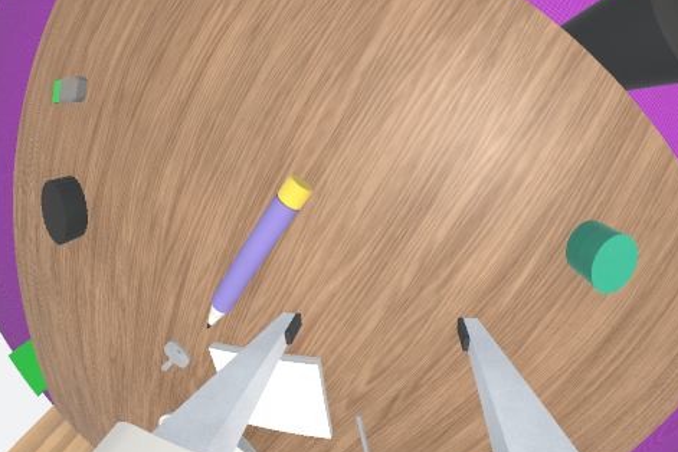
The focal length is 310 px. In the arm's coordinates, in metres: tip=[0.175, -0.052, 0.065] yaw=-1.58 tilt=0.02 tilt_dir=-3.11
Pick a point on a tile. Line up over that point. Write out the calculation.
Tile: at (288, 395)
Spot straight below the gripper: (383, 285)
Error right in the picture ≈ -0.072 m
Error up in the picture ≈ -0.094 m
Picture right, in the arm's axes = (cos(yaw), sin(yaw)) = (cos(-1.58), sin(-1.58)) = (-0.009, -1.000)
Picture up, in the arm's axes = (-sin(yaw), cos(yaw)) = (1.000, -0.009)
Move = error right * picture right + error up * picture up = -0.072 * (-0.009, -1.000) + (-0.094) * (1.000, -0.009) = (-0.093, 0.073) m
Target = tip + move = (0.175, -0.052) + (-0.093, 0.073) = (0.082, 0.021) m
Distance to move = sqrt((-0.093)^2 + 0.073^2) = 0.118 m
Lined up to begin with (within 0.02 m)? 0.118 >= 0.02, so no
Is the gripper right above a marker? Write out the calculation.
Marker: at (259, 245)
Spot straight below the gripper: (383, 285)
Error right in the picture ≈ -0.067 m
Error up in the picture ≈ 0.029 m
Picture right, in the arm's axes = (cos(yaw), sin(yaw)) = (cos(-1.58), sin(-1.58)) = (-0.009, -1.000)
Picture up, in the arm's axes = (-sin(yaw), cos(yaw)) = (1.000, -0.009)
Move = error right * picture right + error up * picture up = -0.067 * (-0.009, -1.000) + 0.029 * (1.000, -0.009) = (0.030, 0.067) m
Target = tip + move = (0.175, -0.052) + (0.030, 0.067) = (0.205, 0.015) m
Distance to move = sqrt(0.030^2 + 0.067^2) = 0.073 m
Lined up (within 0.02 m)? 0.073 >= 0.02, so no
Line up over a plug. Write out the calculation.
Plug: at (71, 89)
Spot straight below the gripper: (383, 285)
Error right in the picture ≈ -0.249 m
Error up in the picture ≈ 0.152 m
Picture right, in the arm's axes = (cos(yaw), sin(yaw)) = (cos(-1.58), sin(-1.58)) = (-0.009, -1.000)
Picture up, in the arm's axes = (-sin(yaw), cos(yaw)) = (1.000, -0.009)
Move = error right * picture right + error up * picture up = -0.249 * (-0.009, -1.000) + 0.152 * (1.000, -0.009) = (0.154, 0.248) m
Target = tip + move = (0.175, -0.052) + (0.154, 0.248) = (0.329, 0.196) m
Distance to move = sqrt(0.154^2 + 0.248^2) = 0.292 m
Lined up to begin with (within 0.02 m)? 0.292 >= 0.02, so no
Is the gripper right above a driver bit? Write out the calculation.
Driver bit: at (363, 436)
Spot straight below the gripper: (383, 285)
Error right in the picture ≈ -0.018 m
Error up in the picture ≈ -0.144 m
Picture right, in the arm's axes = (cos(yaw), sin(yaw)) = (cos(-1.58), sin(-1.58)) = (-0.009, -1.000)
Picture up, in the arm's axes = (-sin(yaw), cos(yaw)) = (1.000, -0.009)
Move = error right * picture right + error up * picture up = -0.018 * (-0.009, -1.000) + (-0.144) * (1.000, -0.009) = (-0.144, 0.019) m
Target = tip + move = (0.175, -0.052) + (-0.144, 0.019) = (0.031, -0.033) m
Distance to move = sqrt((-0.144)^2 + 0.019^2) = 0.145 m
Lined up (within 0.02 m)? 0.145 >= 0.02, so no
